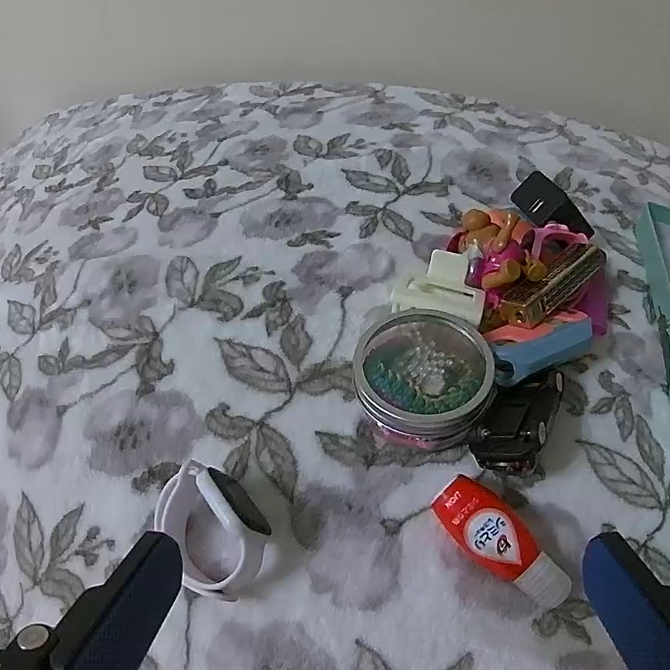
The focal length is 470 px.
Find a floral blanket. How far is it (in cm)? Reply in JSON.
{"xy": [158, 282], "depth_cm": 30.2}
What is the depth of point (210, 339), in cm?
27.7
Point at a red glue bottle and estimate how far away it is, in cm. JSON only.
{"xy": [482, 525], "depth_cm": 19.9}
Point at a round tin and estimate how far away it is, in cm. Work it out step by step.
Pixel: (422, 366)
Edge pixels: (354, 379), (493, 379)
Apparent span = 493 - 354 = 139 px
Physical span ~ 6.6 cm
Depth = focal length * physical span / apparent span = 470 * 6.6 / 139 = 22.3 cm
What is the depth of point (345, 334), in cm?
27.8
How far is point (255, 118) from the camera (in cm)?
43.9
